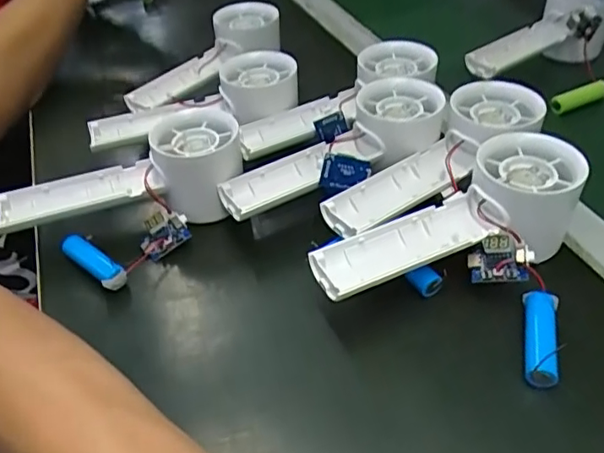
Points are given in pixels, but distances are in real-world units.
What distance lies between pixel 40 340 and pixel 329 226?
169mm

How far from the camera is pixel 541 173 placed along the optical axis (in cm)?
33.3

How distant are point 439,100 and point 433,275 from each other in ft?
0.419

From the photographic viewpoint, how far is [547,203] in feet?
1.084

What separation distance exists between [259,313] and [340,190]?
0.092m

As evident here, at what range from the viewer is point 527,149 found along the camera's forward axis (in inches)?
13.42

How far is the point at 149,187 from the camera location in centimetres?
35.3

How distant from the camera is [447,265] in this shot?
31.8 cm

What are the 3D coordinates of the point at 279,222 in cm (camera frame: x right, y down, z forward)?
(-1.6, -0.3, 39.2)

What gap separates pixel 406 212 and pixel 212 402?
0.493 ft

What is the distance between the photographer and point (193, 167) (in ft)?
1.135

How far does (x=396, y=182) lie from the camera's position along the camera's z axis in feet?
1.203

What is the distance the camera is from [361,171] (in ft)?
1.157

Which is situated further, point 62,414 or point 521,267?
point 521,267

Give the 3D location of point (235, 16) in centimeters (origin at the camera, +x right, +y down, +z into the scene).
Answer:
(-6.1, -19.2, 52.2)

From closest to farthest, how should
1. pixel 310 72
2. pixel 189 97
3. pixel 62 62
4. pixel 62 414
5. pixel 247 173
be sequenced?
pixel 62 414 < pixel 247 173 < pixel 189 97 < pixel 62 62 < pixel 310 72

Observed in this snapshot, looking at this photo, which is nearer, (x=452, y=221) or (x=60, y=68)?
(x=452, y=221)

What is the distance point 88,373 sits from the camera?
0.745 ft

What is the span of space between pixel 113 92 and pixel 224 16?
126 mm

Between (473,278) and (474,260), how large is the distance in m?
0.010

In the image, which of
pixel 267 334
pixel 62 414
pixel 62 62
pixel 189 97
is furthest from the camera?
pixel 62 62

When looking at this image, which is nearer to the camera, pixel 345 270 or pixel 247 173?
pixel 345 270

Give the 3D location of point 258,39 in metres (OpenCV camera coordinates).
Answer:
(-0.039, -0.171, 0.521)
